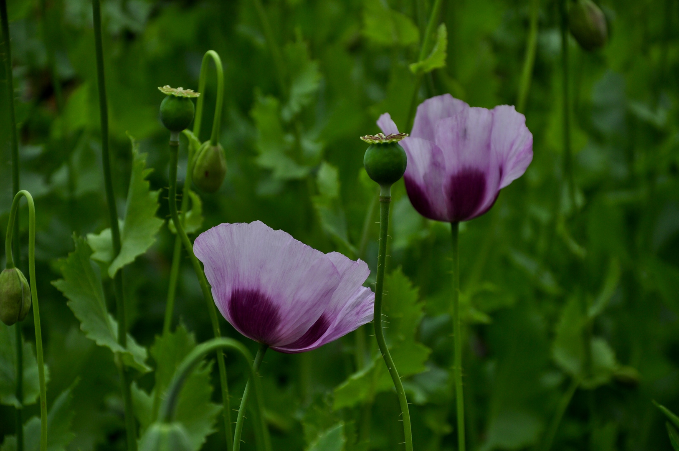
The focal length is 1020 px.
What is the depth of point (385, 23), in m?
0.760
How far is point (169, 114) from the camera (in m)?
0.510
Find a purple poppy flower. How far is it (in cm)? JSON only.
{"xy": [283, 286], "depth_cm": 48.3}
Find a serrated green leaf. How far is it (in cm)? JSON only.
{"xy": [396, 340], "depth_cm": 63.0}
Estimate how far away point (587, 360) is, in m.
0.863
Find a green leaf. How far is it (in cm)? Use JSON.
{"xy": [137, 214], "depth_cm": 59.3}
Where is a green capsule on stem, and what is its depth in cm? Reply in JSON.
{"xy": [385, 158], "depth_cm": 46.3}
